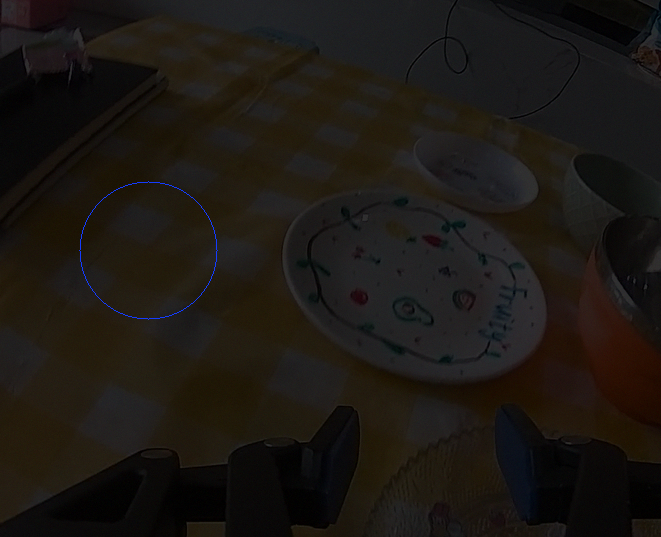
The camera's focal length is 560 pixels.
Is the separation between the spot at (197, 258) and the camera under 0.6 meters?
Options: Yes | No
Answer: Yes
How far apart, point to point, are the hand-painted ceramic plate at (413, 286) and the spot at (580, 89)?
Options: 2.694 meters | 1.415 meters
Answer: 1.415 meters
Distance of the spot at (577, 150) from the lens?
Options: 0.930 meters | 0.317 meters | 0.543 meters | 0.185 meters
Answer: 0.543 meters
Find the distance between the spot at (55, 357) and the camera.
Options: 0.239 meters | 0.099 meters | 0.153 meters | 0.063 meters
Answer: 0.239 meters
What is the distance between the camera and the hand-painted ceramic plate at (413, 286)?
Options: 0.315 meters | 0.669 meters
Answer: 0.315 meters
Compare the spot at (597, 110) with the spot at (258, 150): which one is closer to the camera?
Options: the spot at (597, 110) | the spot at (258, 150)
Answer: the spot at (258, 150)
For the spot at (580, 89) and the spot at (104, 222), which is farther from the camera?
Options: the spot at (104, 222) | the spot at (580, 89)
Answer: the spot at (580, 89)
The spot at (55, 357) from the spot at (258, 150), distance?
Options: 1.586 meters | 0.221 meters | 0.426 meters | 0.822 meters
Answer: 0.221 meters
